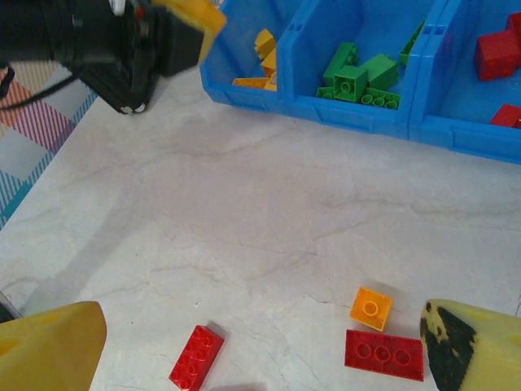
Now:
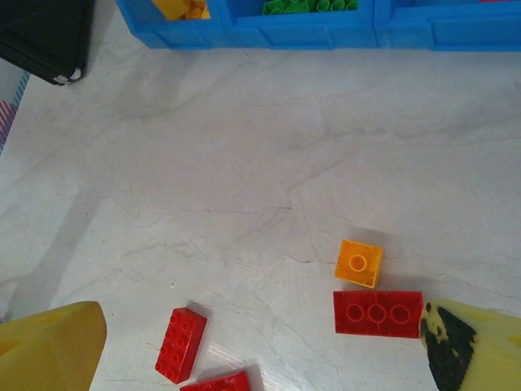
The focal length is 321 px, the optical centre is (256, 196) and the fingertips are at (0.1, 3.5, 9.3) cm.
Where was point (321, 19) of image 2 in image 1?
[367, 110]
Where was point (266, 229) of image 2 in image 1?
[291, 268]
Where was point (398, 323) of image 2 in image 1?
[400, 365]
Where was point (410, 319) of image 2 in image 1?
[411, 363]
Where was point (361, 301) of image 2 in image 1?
[369, 341]
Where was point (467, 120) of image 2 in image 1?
[471, 209]
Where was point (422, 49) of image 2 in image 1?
[443, 147]
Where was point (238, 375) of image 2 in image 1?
out of view
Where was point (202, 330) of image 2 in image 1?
[218, 349]
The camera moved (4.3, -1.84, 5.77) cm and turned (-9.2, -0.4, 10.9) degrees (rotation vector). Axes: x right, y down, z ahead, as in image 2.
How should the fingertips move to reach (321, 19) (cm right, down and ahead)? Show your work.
In image 1: (367, 110)
Lens distortion: small
With the camera's turn undone = (367, 110) rotated by (9.2, 0.4, -10.9) degrees = (352, 30)
Parallax in x = 352 - 321 = 31 px
Pixels from centre = 352 - 256 = 96 px
Depth = (focal length * move right - pixels from centre * move ahead) / parallax = (321 * 4.3 - 96 * 5.77) / 31 = (1380.3 - 553.92) / 31 = 826.38 / 31 = 26.7 cm
Right of the camera ~ 5.4 cm
Down from the camera ~ -15.0 cm
From the fingertips = (right, down, depth) - fingertips = (5.4, -15.0, 26.7) - (0.1, 3.5, 9.3) = (5.3, -18.5, 17.4) cm
Between the fingers? no
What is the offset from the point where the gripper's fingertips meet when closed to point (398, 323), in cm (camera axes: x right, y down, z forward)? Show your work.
In image 1: (400, 365)
Lens distortion: small
With the camera's turn undone = (400, 365) rotated by (9.2, 0.4, -10.9) degrees = (417, 277)
Parallax in y = 277 - 323 = -46 px
Pixels from centre = 277 - 196 = 81 px
Depth = (focal length * move down - pixels from centre * move ahead) / parallax = (321 * (-1.84) - 81 * 5.77) / (-46) = (-590.64 - 467.37) / (-46) = -1058.01 / (-46) = 23.0 cm
Right of the camera ~ 10.3 cm
Down from the camera ~ 9.2 cm
From the fingertips = (right, down, depth) - fingertips = (10.3, 9.2, 23.0) - (0.1, 3.5, 9.3) = (10.2, 5.7, 13.7) cm
Between the fingers? no
